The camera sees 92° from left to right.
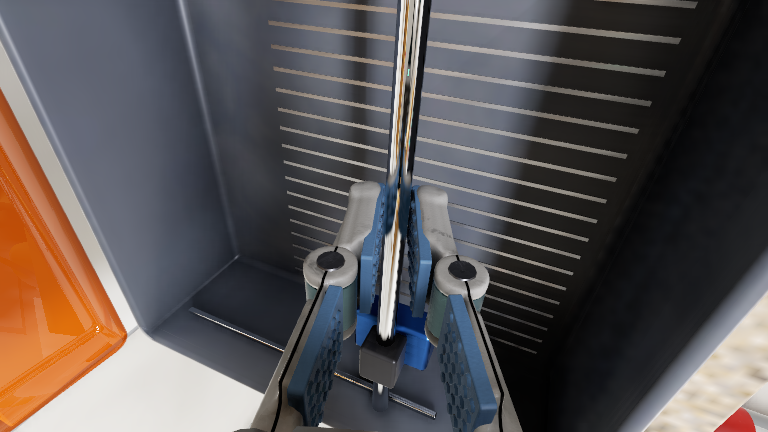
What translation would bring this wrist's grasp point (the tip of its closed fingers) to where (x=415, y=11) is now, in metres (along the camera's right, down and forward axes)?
(0.004, -0.062, -0.033)

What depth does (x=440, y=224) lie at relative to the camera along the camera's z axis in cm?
12.0

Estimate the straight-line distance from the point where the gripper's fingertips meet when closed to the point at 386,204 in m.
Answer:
0.012

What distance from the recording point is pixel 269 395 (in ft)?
0.256

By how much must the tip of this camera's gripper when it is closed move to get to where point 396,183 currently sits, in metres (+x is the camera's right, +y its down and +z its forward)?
(0.000, -0.017, -0.002)

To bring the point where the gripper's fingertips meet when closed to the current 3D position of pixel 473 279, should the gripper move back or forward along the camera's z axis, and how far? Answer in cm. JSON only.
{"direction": "back", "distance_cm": 3.7}

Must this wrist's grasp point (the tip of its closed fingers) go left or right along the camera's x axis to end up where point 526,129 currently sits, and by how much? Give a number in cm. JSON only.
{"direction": "right", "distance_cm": 6.5}

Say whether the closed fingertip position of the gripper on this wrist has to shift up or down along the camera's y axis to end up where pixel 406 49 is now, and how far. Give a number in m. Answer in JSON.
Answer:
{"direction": "up", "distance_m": 0.054}

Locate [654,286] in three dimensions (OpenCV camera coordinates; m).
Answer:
(0.097, 0.025, 0.134)

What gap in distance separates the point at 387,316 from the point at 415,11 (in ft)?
0.412

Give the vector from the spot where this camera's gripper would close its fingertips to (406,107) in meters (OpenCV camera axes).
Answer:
(0.003, -0.040, -0.018)

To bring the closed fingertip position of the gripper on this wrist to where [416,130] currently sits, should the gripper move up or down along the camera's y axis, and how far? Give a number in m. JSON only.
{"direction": "up", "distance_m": 0.034}

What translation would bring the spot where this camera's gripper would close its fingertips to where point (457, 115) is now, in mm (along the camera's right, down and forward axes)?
(33, -57, 54)

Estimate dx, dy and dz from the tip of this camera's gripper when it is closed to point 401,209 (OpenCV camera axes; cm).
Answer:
(0.2, -0.8, 0.4)

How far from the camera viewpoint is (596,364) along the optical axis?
0.169 m

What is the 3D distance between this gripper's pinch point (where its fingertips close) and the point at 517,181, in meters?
0.091

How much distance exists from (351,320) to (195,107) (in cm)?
20.9

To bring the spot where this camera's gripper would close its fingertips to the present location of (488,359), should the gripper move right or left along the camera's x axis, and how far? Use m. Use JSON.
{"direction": "right", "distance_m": 0.018}

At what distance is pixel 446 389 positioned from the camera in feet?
0.309
